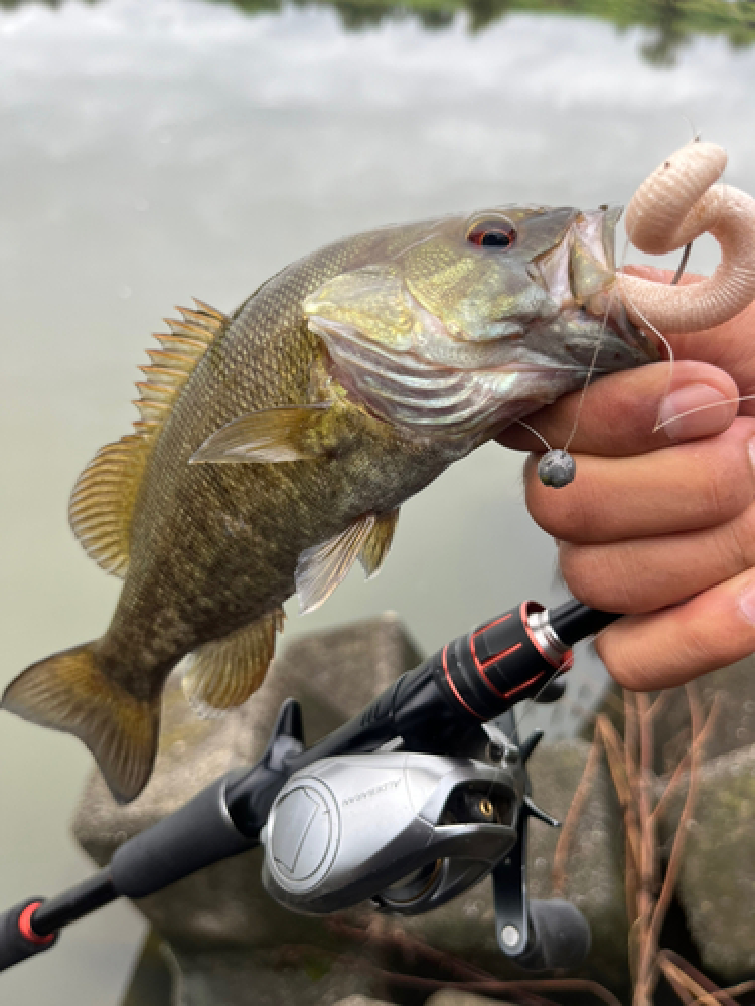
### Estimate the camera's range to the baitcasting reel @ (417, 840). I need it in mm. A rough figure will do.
233 mm.

